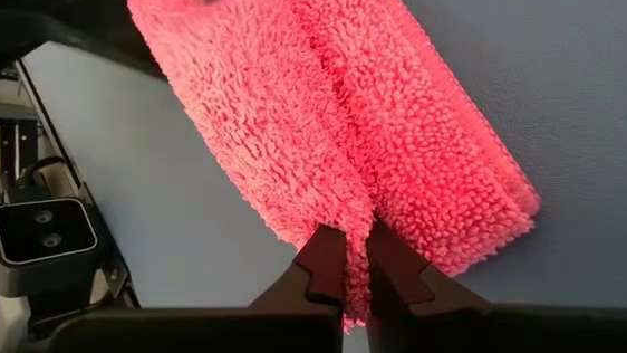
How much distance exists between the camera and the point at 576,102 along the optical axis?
8.3 cm

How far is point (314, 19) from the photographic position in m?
0.110

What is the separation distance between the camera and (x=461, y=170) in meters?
0.094

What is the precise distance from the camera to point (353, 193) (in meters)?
0.100

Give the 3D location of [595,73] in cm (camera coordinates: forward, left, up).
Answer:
(8.1, -6.4, 2.3)

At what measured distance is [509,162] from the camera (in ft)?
0.299

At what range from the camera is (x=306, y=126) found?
0.340 ft

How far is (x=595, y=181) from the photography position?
8.2cm

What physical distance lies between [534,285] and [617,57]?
0.056 metres

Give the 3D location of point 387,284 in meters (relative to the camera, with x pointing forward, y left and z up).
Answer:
(0.068, -0.014, -0.020)

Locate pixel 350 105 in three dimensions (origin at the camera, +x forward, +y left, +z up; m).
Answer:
(0.108, -0.011, 0.021)

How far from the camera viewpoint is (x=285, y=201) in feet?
0.349

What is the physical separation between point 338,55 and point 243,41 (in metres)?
0.028

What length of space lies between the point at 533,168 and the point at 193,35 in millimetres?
102

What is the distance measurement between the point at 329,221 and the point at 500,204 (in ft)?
0.143

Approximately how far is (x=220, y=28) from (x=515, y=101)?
8.5 cm

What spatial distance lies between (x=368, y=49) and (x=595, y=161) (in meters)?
0.062

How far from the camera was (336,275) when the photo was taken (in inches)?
2.73
